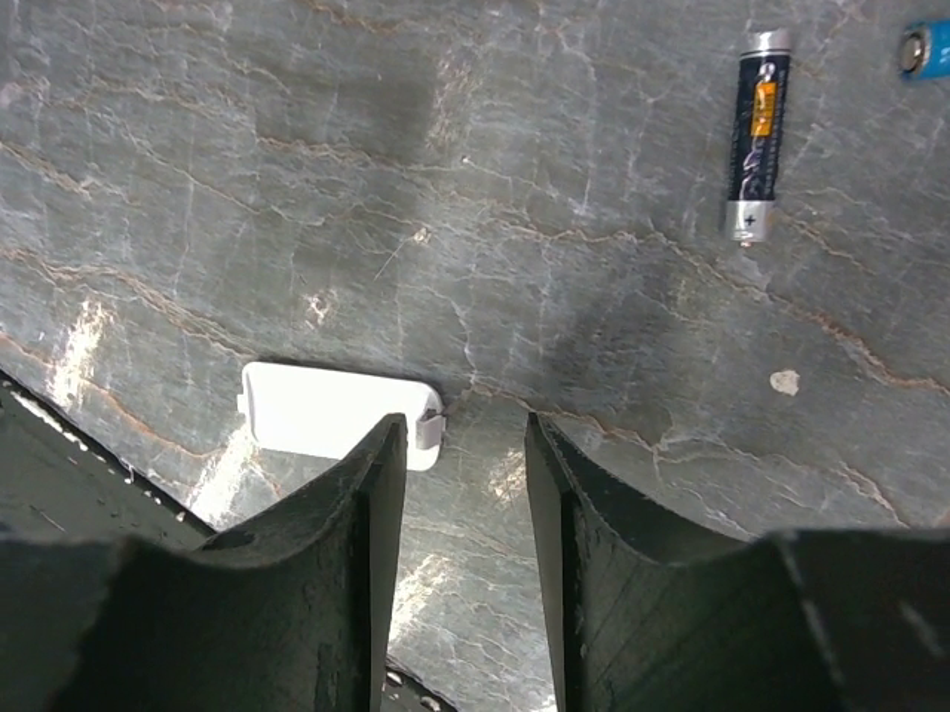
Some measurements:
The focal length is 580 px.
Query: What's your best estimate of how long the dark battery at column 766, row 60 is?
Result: Roughly 42 millimetres.
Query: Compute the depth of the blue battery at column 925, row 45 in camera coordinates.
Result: Roughly 111 millimetres.
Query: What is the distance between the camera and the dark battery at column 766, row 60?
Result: Roughly 116 millimetres.
